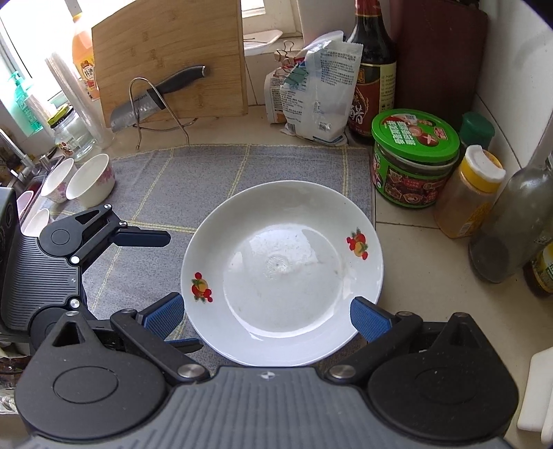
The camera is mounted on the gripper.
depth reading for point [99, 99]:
47.0 cm
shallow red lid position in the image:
No shallow red lid visible
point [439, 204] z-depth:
24.3 cm
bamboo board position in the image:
[169, 55]
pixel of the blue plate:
Can't see any blue plate
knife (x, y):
[156, 97]
